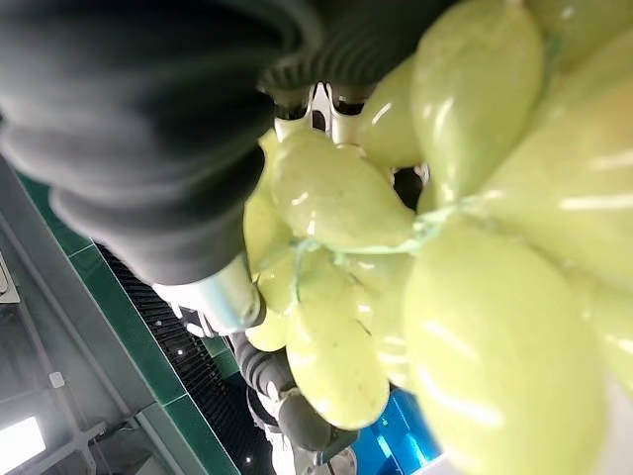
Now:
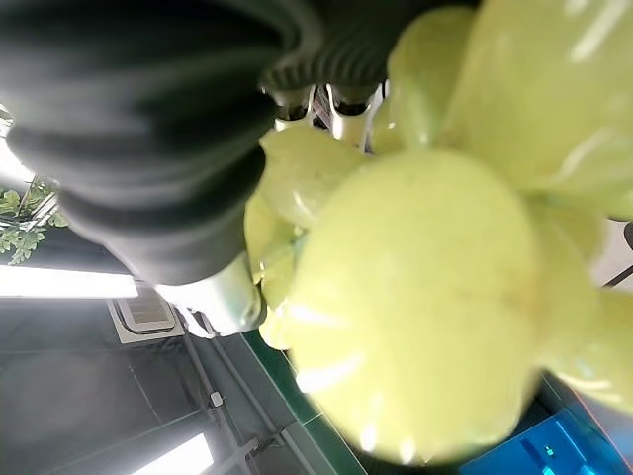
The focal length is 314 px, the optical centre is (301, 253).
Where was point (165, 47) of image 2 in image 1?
on the gripper
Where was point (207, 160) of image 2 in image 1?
on the gripper
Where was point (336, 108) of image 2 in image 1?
on the gripper
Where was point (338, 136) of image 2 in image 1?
on the gripper
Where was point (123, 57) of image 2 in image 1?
on the gripper
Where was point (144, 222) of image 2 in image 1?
on the gripper
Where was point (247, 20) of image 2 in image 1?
on the gripper
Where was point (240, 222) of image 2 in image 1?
on the gripper
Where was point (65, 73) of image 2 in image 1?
on the gripper
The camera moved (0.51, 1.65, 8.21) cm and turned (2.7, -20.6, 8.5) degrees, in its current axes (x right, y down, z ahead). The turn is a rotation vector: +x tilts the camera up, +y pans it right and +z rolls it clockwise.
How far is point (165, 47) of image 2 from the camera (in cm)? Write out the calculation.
Match in image 1: it moves with the camera, so can't triangulate
Depth ≈ 4.4 cm
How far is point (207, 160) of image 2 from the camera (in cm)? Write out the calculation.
Match in image 1: it moves with the camera, so can't triangulate
Depth ≈ 5.4 cm
